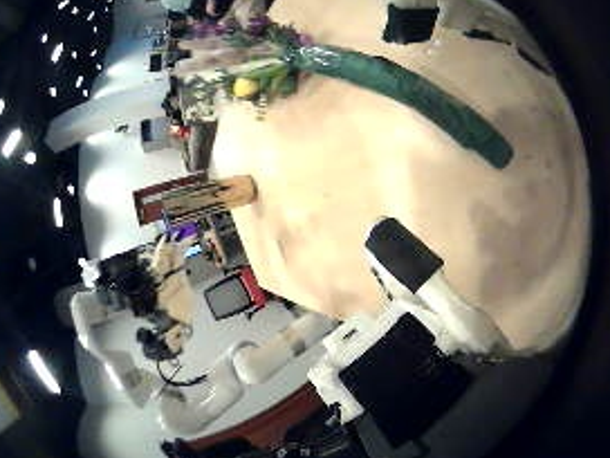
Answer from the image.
Report the depth value at point (x=155, y=272).
A) 0.200 m B) 0.093 m
A)
Is point (x=389, y=133) more in the foreground than point (x=319, y=310)?
A) Yes B) No
A)
Quick sanity check: point (x=324, y=111) more than 0.2 m out from the camera?
A) No B) Yes
B)
How far is point (x=283, y=342) from where the picture was taken?
A) 1.736 m B) 0.684 m C) 1.090 m D) 0.430 m
D)
Check whether the distance from the camera to point (x=220, y=299) exceeds 4 m.
A) Yes B) No
B)
Work out how far point (x=265, y=173) is from the camera's viewpoint.
A) 0.058 m B) 0.441 m C) 0.113 m D) 0.224 m
B)
